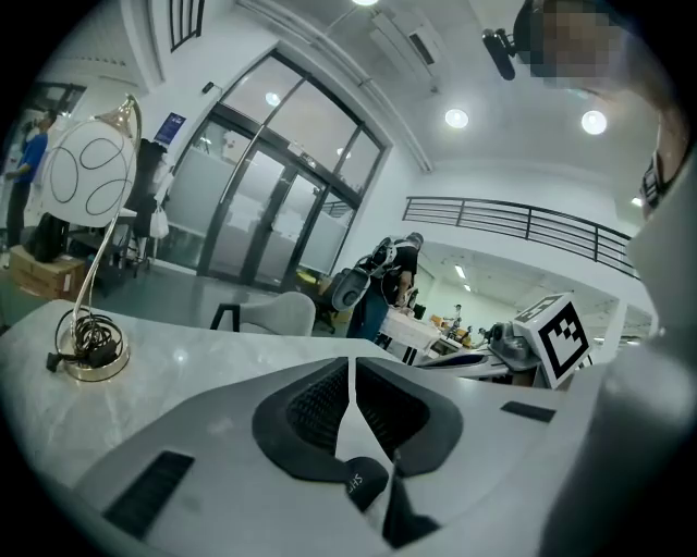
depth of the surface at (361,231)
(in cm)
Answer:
354.8 cm
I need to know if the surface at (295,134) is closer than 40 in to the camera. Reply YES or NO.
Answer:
NO
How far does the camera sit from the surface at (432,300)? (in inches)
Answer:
243.1 in
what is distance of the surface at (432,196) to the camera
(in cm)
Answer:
373.6 cm
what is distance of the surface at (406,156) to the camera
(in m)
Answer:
3.733 m
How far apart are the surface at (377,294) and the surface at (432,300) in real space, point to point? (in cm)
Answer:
553.2 cm
